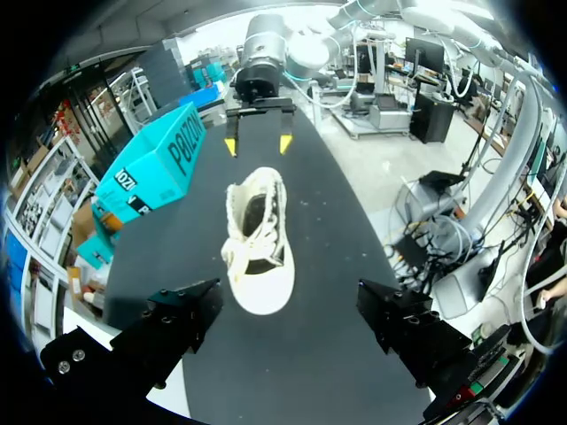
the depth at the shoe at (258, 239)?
Approx. 233 mm.
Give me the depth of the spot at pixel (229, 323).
Approx. 245 mm.
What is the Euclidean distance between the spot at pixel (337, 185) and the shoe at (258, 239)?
Approx. 221 mm.
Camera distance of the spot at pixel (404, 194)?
Approx. 927 mm.
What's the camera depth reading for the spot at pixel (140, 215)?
Approx. 433 mm.
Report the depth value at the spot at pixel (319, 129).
Approx. 1457 mm.
